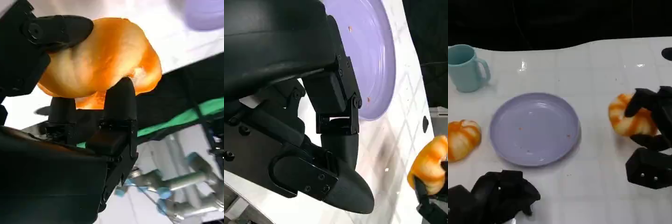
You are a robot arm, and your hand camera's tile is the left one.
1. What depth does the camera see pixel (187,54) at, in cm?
approximately 39.1 centimetres
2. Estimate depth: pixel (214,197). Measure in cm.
approximately 133.9 centimetres
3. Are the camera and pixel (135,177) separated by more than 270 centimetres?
no
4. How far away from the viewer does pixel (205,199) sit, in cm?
approximately 137.5 centimetres
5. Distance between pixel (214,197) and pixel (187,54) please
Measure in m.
approximately 1.347 metres
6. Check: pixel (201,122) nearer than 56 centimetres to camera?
no
